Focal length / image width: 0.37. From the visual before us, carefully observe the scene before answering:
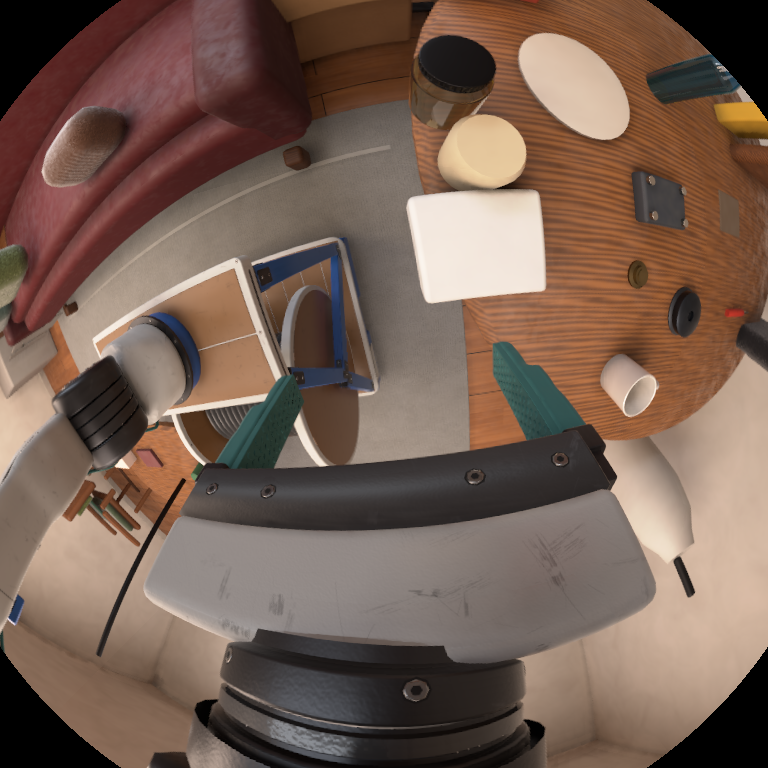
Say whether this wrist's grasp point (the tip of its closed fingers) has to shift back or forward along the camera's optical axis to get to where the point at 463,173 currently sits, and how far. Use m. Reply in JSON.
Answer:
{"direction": "forward", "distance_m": 0.076}

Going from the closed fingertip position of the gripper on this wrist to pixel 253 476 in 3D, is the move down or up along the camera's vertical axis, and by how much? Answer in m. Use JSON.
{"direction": "down", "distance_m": 0.031}

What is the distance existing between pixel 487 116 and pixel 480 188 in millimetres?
91

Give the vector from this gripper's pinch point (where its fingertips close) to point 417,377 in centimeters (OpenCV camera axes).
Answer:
(15.9, -2.6, 120.8)

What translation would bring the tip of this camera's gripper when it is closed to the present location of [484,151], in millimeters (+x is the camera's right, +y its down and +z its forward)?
(97, -229, 49)

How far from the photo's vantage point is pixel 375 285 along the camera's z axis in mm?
1138

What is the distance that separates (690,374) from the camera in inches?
15.96

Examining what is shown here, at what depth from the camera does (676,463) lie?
104.0 centimetres

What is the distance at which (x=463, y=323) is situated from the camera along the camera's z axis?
120.3 cm

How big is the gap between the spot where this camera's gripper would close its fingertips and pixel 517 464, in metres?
0.10

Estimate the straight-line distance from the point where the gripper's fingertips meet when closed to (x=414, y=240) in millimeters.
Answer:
216

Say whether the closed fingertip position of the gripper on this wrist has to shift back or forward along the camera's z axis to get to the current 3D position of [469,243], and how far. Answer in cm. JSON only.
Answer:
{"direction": "forward", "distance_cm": 12.6}

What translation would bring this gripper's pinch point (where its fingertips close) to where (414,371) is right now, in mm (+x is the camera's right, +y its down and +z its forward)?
(142, -55, 1192)

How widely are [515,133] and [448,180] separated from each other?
116 mm

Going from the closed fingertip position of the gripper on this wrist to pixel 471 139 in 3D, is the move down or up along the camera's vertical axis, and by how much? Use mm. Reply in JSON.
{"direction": "up", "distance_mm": 240}

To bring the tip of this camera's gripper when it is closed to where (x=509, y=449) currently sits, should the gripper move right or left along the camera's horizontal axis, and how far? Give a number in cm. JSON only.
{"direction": "right", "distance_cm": 2.5}

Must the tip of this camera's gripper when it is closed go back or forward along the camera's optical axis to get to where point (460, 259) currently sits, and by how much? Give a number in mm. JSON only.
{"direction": "forward", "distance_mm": 136}

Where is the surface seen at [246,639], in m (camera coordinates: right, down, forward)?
(-0.025, 0.046, 0.031)

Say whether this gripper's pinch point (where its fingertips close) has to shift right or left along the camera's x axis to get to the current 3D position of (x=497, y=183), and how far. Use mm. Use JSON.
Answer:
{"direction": "right", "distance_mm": 115}

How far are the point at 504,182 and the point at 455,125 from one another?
0.08 metres
